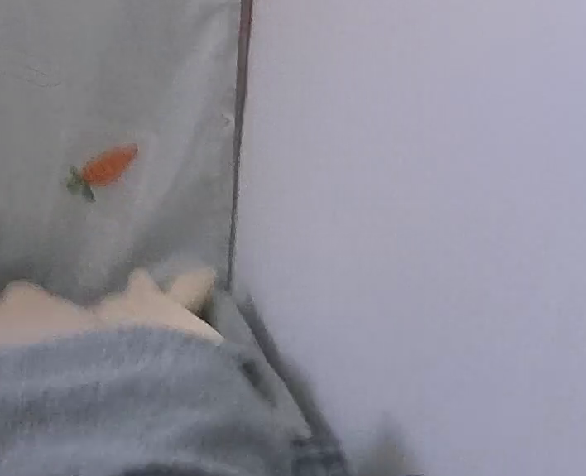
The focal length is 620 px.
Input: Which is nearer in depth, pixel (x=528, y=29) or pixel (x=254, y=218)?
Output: Pixel (x=528, y=29).
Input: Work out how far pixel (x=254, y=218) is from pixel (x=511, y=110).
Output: 12 in.
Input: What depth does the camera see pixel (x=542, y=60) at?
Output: 8 in.
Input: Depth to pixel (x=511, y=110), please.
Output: 9 in.
